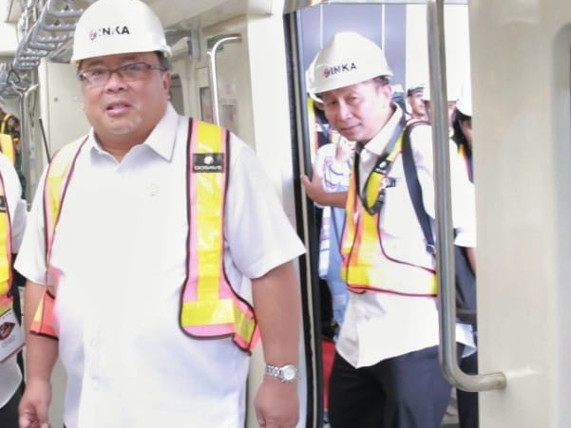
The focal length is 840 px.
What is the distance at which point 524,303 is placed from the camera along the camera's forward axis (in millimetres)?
1828

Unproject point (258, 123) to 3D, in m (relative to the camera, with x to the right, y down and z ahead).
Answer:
(-0.12, -0.39, 3.72)

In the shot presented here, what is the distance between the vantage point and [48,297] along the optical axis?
241 centimetres

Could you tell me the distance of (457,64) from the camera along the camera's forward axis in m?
5.73

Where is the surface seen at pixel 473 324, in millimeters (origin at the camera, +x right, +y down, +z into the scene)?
(897, 537, 4217)

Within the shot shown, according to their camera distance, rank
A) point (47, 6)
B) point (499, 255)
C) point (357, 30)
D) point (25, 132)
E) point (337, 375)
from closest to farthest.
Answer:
1. point (499, 255)
2. point (337, 375)
3. point (47, 6)
4. point (357, 30)
5. point (25, 132)

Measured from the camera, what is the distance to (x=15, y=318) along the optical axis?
8.74ft

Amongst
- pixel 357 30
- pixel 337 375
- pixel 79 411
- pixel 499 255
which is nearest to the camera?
pixel 499 255

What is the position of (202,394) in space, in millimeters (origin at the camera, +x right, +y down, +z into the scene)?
(-220, 482, 2212)

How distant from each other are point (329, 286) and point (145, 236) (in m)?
2.43

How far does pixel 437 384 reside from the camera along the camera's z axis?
3.14 meters

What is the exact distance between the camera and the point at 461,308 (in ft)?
13.6

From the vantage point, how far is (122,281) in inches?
86.3

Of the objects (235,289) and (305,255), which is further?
(305,255)

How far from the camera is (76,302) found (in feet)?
7.32

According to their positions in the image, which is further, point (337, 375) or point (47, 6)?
point (47, 6)

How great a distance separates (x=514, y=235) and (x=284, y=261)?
0.67 m

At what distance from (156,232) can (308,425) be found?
2006 millimetres

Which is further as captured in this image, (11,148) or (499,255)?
(11,148)

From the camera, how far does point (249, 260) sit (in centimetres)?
229

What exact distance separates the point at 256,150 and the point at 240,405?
1661mm

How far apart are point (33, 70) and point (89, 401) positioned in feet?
24.7

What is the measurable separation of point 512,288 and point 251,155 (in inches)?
32.3
